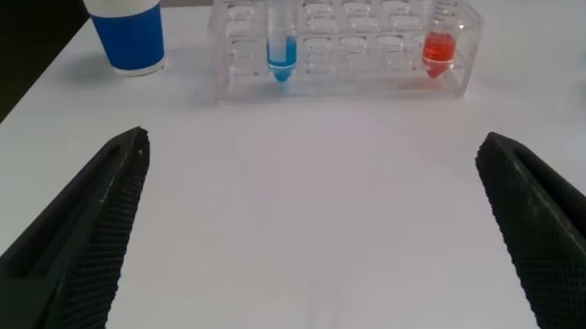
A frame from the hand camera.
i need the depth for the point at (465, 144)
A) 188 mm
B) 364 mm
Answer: B
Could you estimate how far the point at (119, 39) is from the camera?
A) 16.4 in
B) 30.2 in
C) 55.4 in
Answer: A
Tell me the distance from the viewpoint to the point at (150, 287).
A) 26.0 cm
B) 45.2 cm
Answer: A
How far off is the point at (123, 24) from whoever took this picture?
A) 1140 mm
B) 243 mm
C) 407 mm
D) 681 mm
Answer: C
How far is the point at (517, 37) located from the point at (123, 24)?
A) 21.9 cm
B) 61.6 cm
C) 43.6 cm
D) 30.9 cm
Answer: C
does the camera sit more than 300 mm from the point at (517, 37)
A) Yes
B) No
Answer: A
